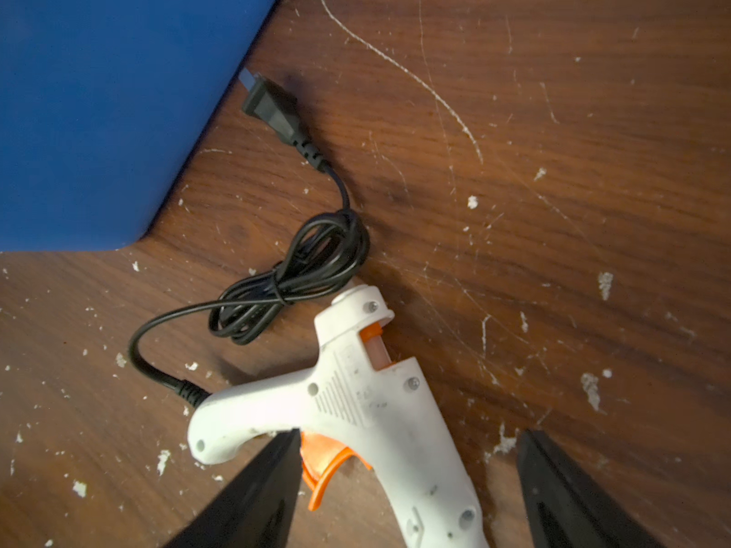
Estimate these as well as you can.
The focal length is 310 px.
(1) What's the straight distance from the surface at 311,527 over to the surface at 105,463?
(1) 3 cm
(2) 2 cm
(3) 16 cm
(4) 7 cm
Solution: 3
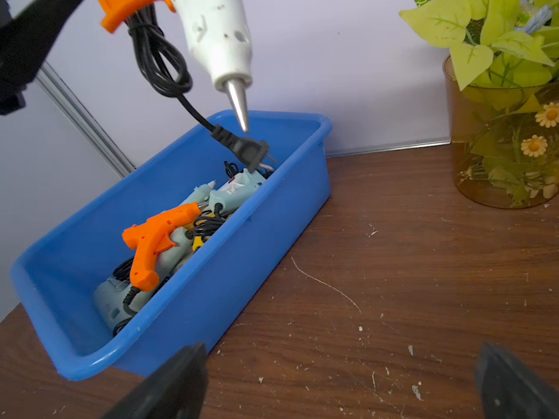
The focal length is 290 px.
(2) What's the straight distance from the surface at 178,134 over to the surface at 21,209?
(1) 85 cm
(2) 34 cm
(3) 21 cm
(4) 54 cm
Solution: 2
